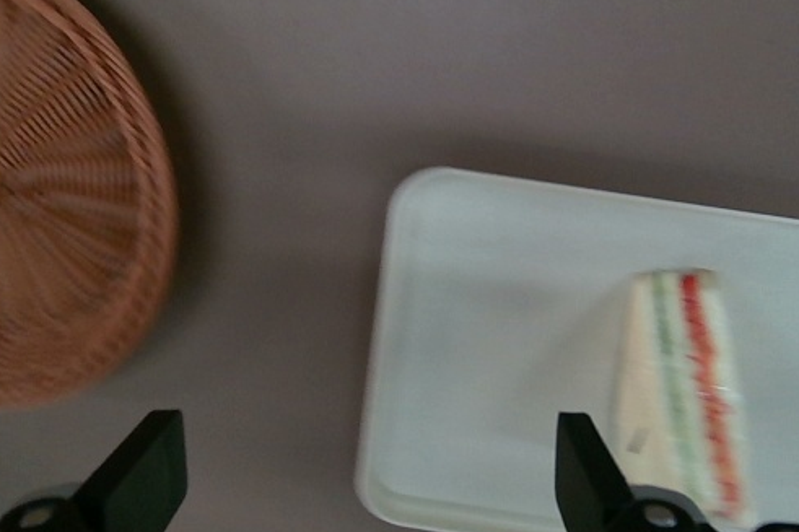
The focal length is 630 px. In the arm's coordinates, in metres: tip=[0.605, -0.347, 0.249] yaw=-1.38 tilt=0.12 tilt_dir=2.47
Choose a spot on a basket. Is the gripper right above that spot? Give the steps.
Basket: at (13, 168)
Spot straight below the gripper: (434, 208)
Offset right in the image ≈ -0.269 m
Offset up in the image ≈ 0.026 m
Image right, in the arm's axes = (cos(yaw), sin(yaw)) = (cos(-1.38), sin(-1.38)) = (0.190, -0.982)
Image up, in the arm's axes = (-sin(yaw), cos(yaw)) = (0.982, 0.190)
Move = offset right * image right + offset up * image up = -0.269 * (0.190, -0.982) + 0.026 * (0.982, 0.190) = (-0.026, 0.269) m
New position = tip + move = (0.605, -0.347) + (-0.026, 0.269) = (0.579, -0.078) m
Length of the move = sqrt((-0.026)^2 + 0.269^2) = 0.270 m
Lined up (within 0.02 m)? 0.270 >= 0.02, so no
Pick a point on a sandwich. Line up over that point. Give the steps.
Sandwich: at (682, 392)
Spot straight below the gripper: (434, 208)
Offset right in the image ≈ 0.141 m
Offset up in the image ≈ -0.090 m
Image right, in the arm's axes = (cos(yaw), sin(yaw)) = (cos(-1.38), sin(-1.38)) = (0.190, -0.982)
Image up, in the arm's axes = (-sin(yaw), cos(yaw)) = (0.982, 0.190)
Move = offset right * image right + offset up * image up = 0.141 * (0.190, -0.982) + (-0.090) * (0.982, 0.190) = (-0.062, -0.156) m
New position = tip + move = (0.605, -0.347) + (-0.062, -0.156) = (0.543, -0.503) m
Length of the move = sqrt((-0.062)^2 + (-0.156)^2) = 0.168 m
Lined up before the move (within 0.02 m)? 0.168 >= 0.02, so no
